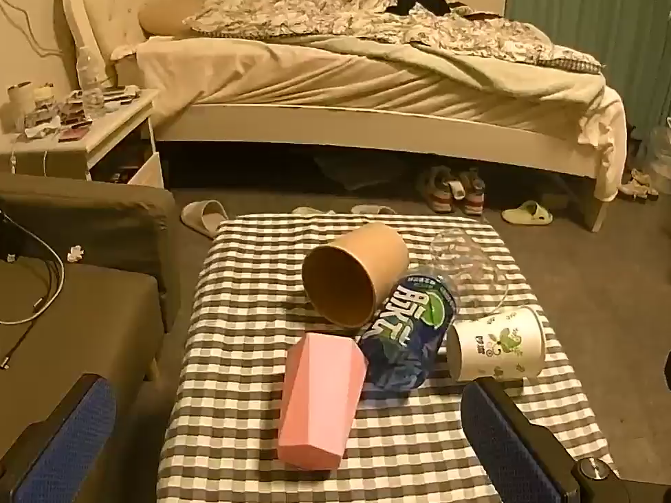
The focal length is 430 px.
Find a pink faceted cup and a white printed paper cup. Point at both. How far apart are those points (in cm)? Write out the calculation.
Pink faceted cup: at (320, 400), depth ≈ 29.8 cm
White printed paper cup: at (497, 344), depth ≈ 33.2 cm
Difference across the image ≈ 16.1 cm
Depth difference = 33.2 - 29.8 = 3.4 cm
Total distance = √(difference across the image² + depth difference²) = √(16.1² + 3.4²) = 16.5 cm
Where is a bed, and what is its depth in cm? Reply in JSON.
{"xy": [372, 83], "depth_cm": 130.3}
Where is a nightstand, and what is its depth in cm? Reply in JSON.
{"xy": [110, 128], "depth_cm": 103.3}
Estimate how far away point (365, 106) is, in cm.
134.9
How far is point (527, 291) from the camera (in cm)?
46.3
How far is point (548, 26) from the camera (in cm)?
227.7
